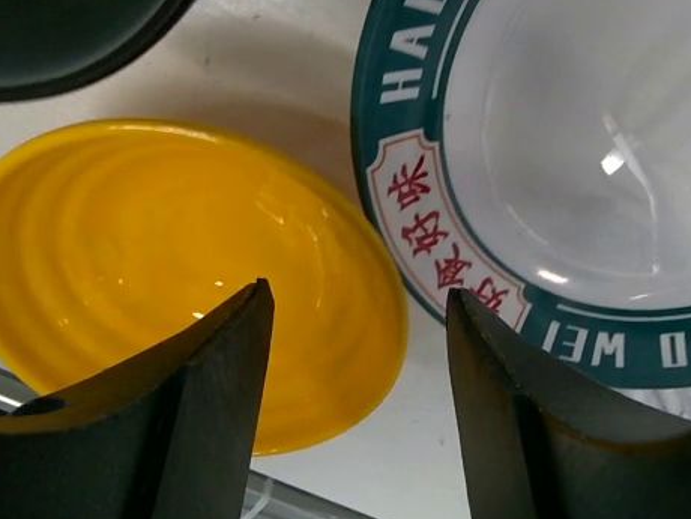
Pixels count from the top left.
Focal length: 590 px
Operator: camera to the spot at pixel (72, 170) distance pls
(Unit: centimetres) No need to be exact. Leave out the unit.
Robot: 16
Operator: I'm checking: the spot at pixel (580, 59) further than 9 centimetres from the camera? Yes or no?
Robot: yes
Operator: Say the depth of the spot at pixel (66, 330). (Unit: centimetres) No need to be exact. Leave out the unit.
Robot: 20
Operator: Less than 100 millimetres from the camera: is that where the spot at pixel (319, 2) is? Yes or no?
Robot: no
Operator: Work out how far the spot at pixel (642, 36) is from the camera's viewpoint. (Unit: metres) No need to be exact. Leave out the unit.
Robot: 0.15
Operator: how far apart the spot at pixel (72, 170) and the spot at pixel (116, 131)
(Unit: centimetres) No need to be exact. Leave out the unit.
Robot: 4
